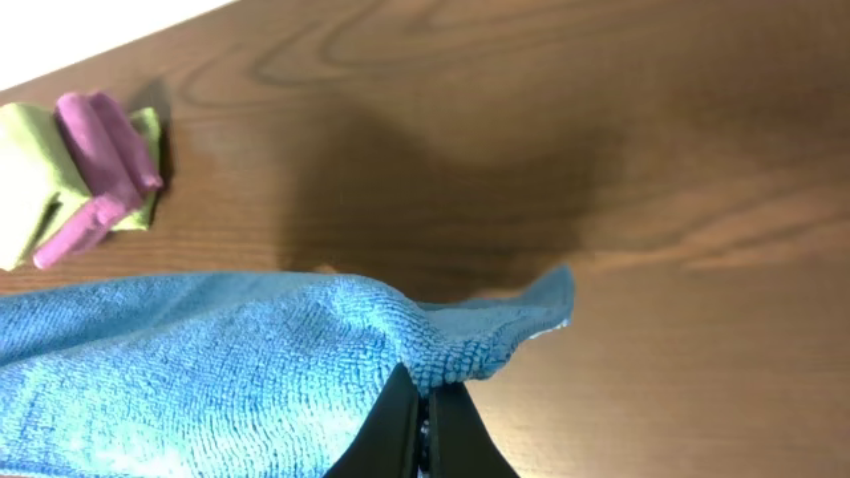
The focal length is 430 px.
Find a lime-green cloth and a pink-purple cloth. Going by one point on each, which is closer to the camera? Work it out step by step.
Lime-green cloth: at (142, 118), depth ≈ 50.8 cm
Pink-purple cloth: at (108, 146), depth ≈ 45.7 cm
Comparison: 45.7 < 50.8
Answer: pink-purple cloth
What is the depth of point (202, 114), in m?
0.50
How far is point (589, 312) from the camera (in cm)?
31.0
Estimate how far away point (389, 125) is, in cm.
39.9
